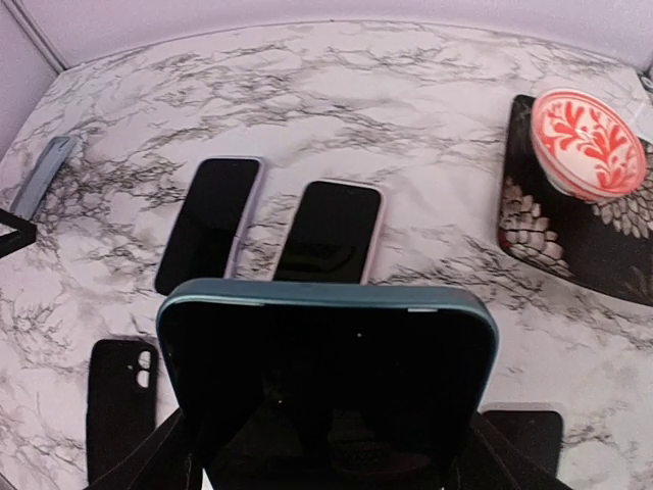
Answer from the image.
how far away is the spot at (168, 448) from the camera in this shot
Reply in plain English.
I'd say 6.8 centimeters.
how far away is the phone at (327, 378) from the camera in this shot
Reply in plain English.
I'd say 7.3 centimeters.
how far away is the black floral case at (571, 235) from the camera in this shot
Reply in plain English.
I'd say 24.8 centimeters.
how far away is the spot at (401, 34) from the camera in this shot
Reply in plain English.
I'd say 41.1 centimeters.
